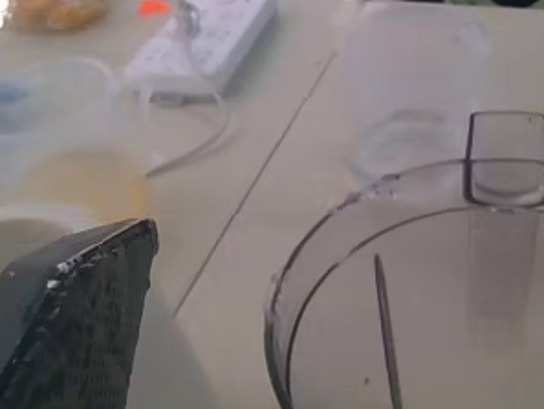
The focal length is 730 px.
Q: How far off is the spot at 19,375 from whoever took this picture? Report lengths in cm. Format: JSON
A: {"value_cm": 6.4}
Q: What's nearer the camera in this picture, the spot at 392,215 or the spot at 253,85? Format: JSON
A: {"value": "spot at 392,215"}
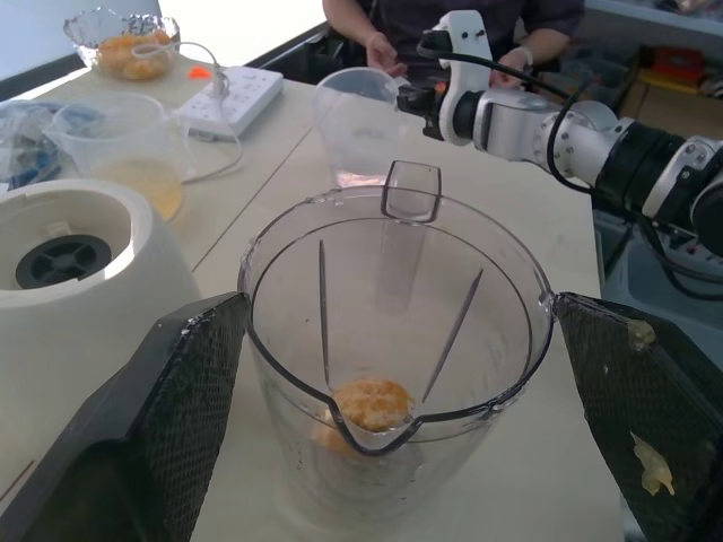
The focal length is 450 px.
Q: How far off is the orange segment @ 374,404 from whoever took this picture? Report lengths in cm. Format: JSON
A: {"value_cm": 26.8}
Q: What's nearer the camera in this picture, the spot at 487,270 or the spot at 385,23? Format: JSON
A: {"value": "spot at 487,270"}
